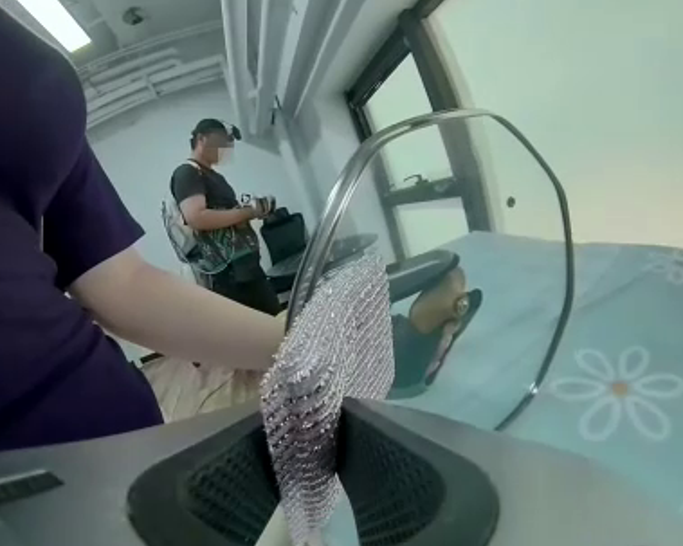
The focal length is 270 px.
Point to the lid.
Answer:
(464,258)

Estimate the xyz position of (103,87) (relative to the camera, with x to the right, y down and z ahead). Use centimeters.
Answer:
(-231.3, -184.5, 176.2)

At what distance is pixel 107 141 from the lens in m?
2.18

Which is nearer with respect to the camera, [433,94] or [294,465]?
[294,465]

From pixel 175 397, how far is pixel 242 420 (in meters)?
2.49

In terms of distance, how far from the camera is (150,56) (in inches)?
72.95

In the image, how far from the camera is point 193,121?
248.5 centimetres

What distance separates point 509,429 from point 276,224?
9.417ft

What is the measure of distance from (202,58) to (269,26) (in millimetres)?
1679

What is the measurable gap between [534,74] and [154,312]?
1.29 metres

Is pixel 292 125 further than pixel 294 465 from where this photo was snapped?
Yes

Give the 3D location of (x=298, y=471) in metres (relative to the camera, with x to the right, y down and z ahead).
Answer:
(-0.013, 0.068, 0.081)

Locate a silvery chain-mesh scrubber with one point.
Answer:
(325,377)

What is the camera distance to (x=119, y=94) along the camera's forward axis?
1853mm

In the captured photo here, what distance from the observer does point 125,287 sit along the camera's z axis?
0.23 meters

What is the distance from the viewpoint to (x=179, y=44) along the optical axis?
78.41 inches

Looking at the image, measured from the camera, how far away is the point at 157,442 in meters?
0.06

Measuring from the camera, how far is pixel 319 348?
83mm

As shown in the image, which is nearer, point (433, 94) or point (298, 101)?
point (433, 94)
